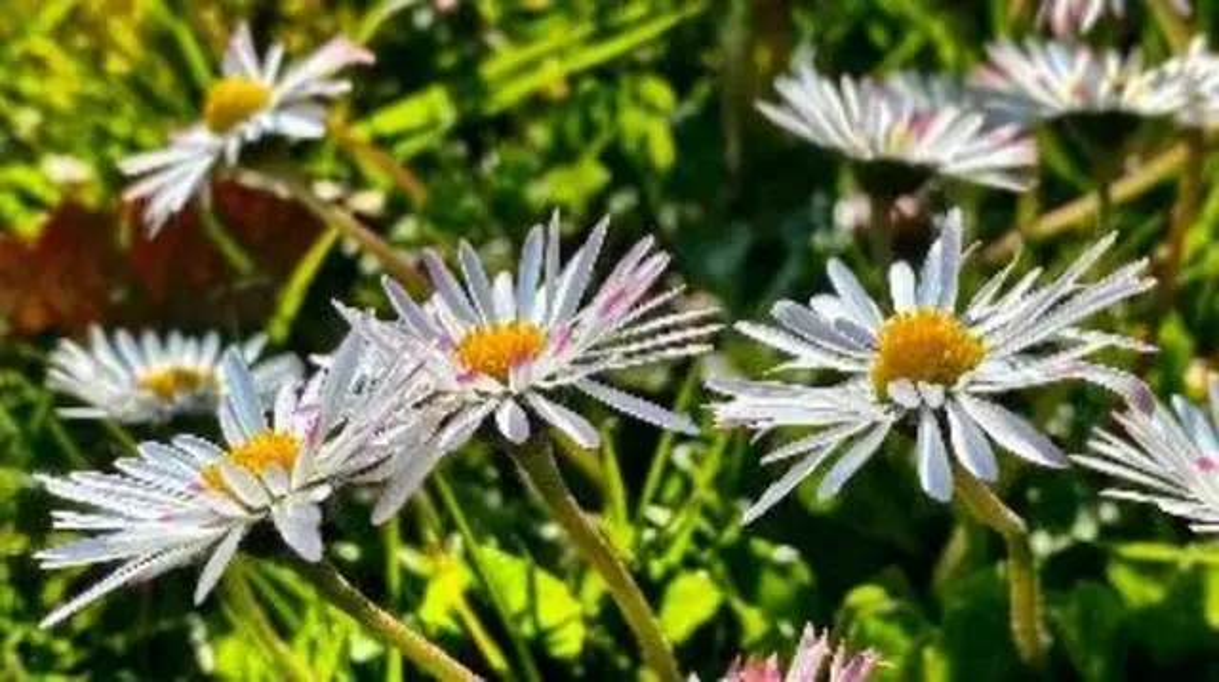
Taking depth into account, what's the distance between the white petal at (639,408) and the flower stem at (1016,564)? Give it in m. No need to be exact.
Approximately 0.03 m.

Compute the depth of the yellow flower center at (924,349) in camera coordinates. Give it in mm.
The yellow flower center at (924,349) sits about 210 mm away.

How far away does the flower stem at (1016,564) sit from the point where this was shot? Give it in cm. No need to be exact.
Roughly 22 cm.

